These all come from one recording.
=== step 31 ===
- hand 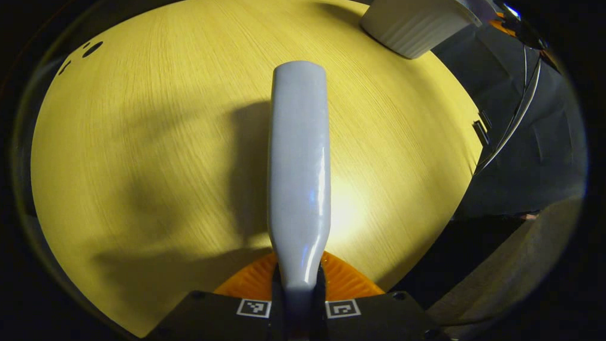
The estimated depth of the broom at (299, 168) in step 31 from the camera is 9 cm.
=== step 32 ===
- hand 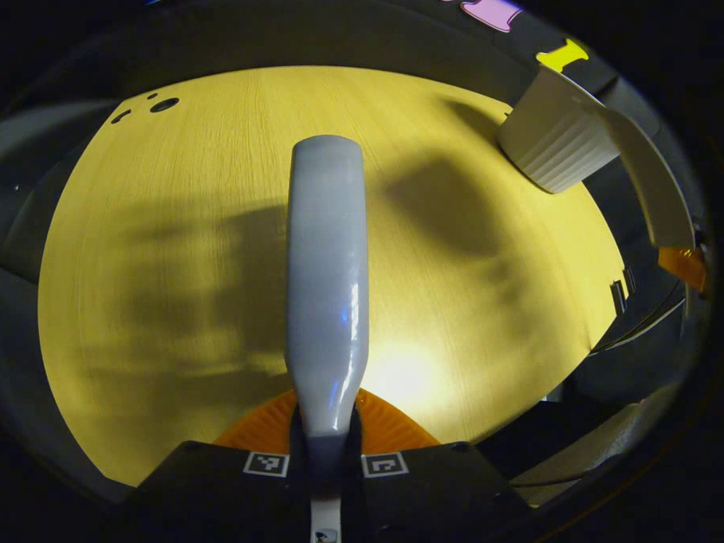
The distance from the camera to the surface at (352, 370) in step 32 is 9 cm.
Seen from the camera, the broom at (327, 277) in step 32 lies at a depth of 9 cm.
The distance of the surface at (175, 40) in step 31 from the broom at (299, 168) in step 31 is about 23 cm.
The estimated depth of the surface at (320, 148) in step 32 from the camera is 10 cm.
